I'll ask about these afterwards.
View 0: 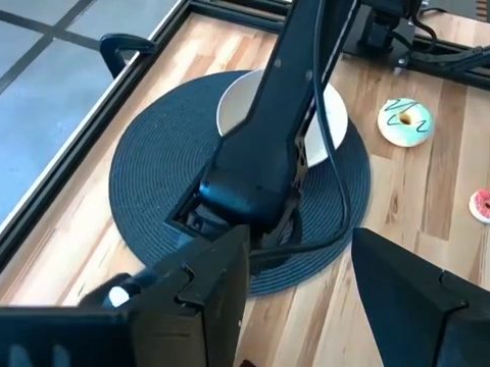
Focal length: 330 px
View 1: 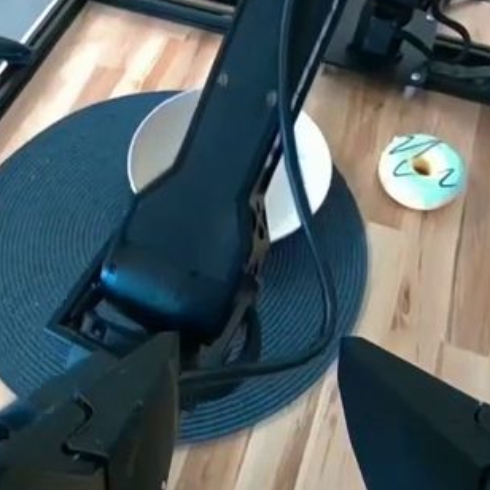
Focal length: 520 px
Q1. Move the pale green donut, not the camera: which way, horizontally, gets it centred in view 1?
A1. left

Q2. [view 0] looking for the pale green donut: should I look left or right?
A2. right

